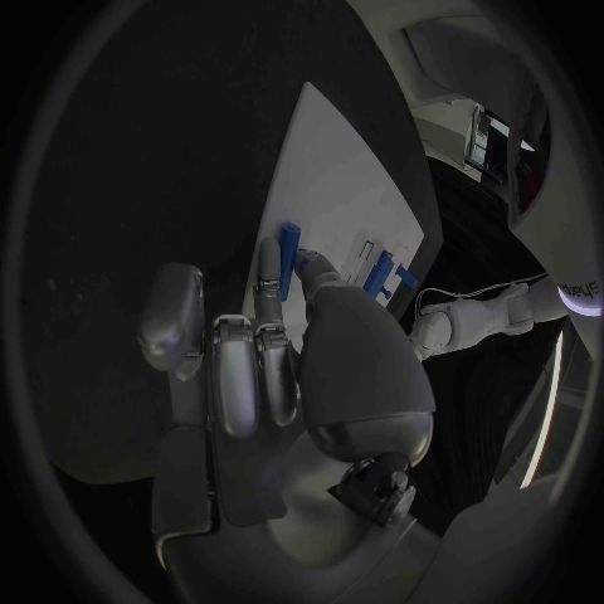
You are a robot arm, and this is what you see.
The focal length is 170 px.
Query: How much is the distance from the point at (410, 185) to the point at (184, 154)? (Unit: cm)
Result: about 26.8cm
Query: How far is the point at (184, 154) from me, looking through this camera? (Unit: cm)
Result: about 6.4cm
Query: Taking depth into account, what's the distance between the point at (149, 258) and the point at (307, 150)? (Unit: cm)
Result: about 11.6cm
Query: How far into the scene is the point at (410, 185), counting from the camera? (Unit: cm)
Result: about 19.2cm
